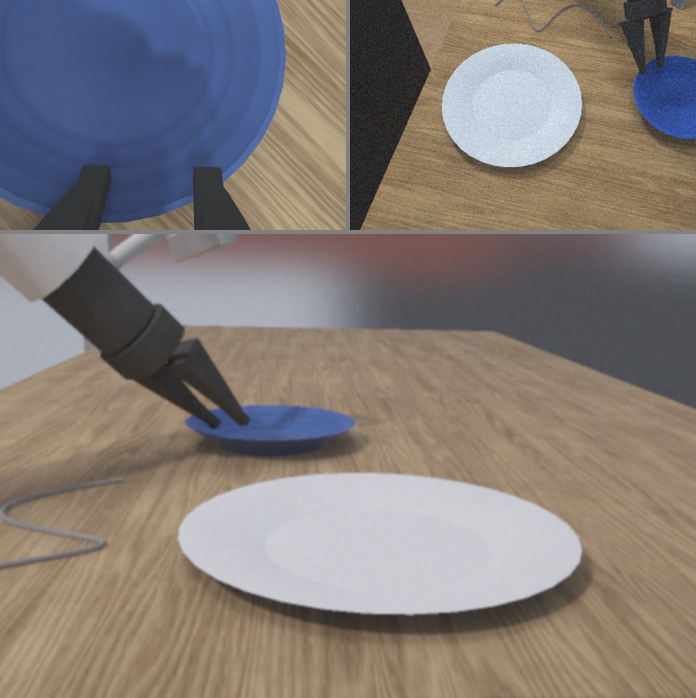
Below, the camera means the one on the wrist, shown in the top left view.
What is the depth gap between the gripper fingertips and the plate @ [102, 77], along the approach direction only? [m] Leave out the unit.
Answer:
0.047
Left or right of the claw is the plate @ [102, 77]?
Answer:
left
